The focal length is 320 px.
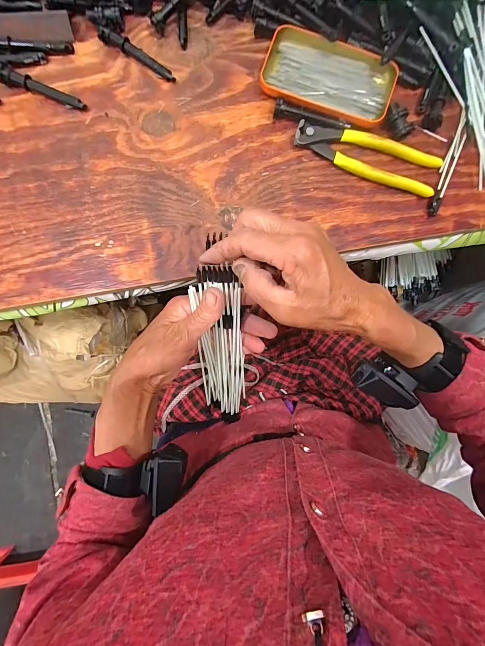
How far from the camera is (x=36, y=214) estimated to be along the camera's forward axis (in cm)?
35.3

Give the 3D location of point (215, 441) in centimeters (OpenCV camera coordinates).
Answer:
(-3.6, 16.0, 43.0)

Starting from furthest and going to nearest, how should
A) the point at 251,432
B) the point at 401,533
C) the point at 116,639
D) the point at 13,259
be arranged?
the point at 251,432 > the point at 13,259 > the point at 401,533 > the point at 116,639

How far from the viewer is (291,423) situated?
1.421 ft

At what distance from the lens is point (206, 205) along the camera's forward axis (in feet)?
1.18

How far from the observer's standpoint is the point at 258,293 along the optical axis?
252 millimetres

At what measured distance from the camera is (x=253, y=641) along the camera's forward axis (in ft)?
0.48

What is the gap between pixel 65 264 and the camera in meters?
0.35

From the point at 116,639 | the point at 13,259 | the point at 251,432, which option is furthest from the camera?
the point at 251,432

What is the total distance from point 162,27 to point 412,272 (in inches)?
21.10

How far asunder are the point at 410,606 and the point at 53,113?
51.7 centimetres

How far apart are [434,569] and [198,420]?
366 mm

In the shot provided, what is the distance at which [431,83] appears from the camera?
1.184 ft

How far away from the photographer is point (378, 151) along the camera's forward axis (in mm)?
366

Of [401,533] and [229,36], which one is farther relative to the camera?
[229,36]

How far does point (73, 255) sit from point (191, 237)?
132 mm

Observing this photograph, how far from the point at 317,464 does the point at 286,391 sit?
0.24m

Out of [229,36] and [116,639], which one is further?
[229,36]

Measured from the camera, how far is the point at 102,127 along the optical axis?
0.36 m

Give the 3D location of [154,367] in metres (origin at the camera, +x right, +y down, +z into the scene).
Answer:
(-0.083, 0.042, 0.302)

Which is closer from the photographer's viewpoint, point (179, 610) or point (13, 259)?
point (179, 610)

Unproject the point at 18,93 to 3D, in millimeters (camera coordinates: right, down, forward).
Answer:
(-255, -261, 361)

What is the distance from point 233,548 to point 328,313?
17.2cm
